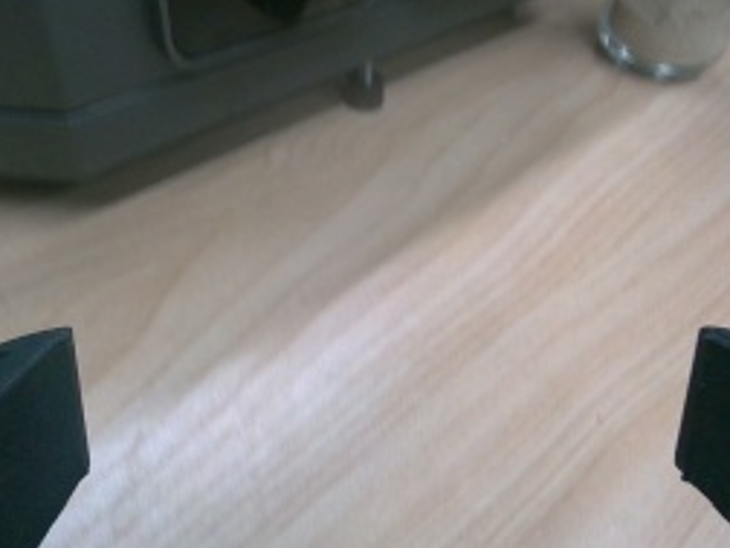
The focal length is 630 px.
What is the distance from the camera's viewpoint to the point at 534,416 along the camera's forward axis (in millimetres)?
161

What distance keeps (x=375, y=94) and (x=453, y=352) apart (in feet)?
0.397

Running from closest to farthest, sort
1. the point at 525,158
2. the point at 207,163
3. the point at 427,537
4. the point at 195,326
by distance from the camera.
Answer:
the point at 427,537 < the point at 195,326 < the point at 207,163 < the point at 525,158

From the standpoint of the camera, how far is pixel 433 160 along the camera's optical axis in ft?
0.759

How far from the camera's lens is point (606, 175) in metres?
0.240

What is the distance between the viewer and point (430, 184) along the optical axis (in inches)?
8.70

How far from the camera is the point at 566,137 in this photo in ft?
0.840

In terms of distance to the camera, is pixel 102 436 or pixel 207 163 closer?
pixel 102 436

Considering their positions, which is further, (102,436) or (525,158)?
(525,158)

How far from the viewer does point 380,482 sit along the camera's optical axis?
0.142 metres

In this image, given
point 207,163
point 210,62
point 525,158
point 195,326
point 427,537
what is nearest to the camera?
point 427,537

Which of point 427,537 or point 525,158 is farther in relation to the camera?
point 525,158

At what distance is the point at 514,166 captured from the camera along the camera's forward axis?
9.26 inches

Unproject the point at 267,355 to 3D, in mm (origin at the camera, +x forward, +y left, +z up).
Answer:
(162, 25, -21)

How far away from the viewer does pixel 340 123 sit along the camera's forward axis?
24.1 centimetres

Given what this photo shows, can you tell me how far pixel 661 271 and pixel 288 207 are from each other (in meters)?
0.121

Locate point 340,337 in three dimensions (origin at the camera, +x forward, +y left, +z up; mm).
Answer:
(169, 7, -17)

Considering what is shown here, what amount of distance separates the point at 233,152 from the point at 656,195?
0.152 metres

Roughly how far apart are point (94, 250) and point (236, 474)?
0.267ft

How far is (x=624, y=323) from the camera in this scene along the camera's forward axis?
188 mm

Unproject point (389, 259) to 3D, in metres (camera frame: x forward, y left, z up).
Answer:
(0.192, -0.007, 0.004)

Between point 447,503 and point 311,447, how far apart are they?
0.033 metres

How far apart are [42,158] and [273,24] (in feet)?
0.265
